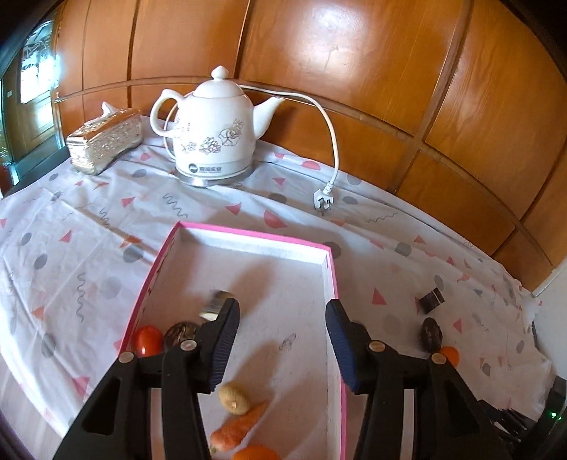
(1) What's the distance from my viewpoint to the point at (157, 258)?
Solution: The depth of the point at (157, 258) is 197 millimeters.
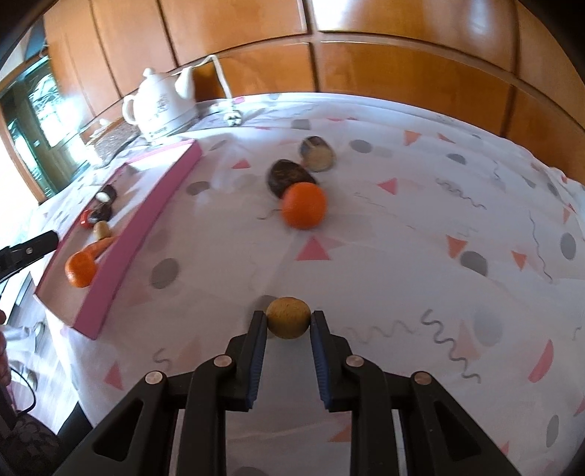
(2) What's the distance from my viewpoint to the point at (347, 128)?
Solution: The depth of the point at (347, 128) is 290 millimeters.
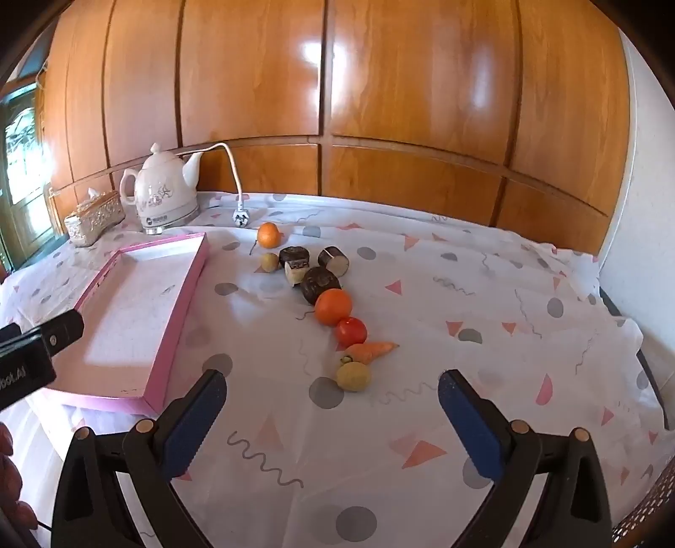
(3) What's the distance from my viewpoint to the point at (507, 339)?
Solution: The depth of the point at (507, 339) is 259 millimeters.
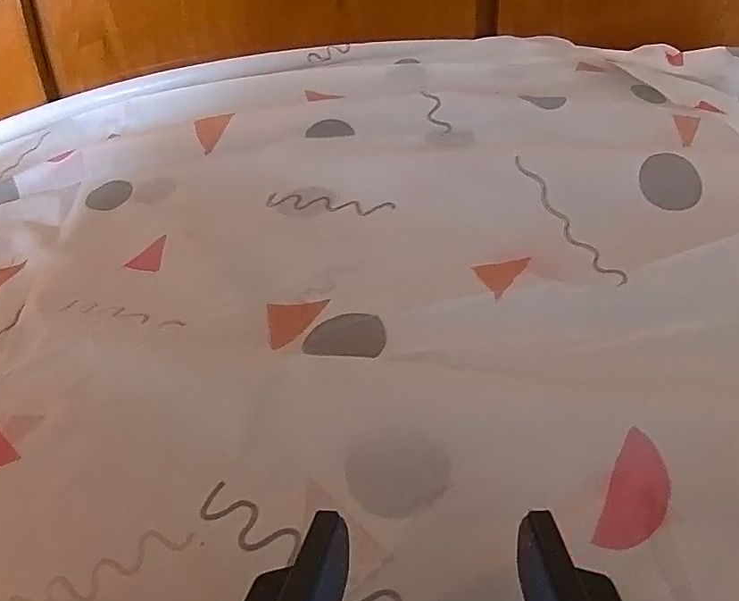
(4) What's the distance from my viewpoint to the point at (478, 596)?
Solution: The depth of the point at (478, 596) is 117 millimeters.
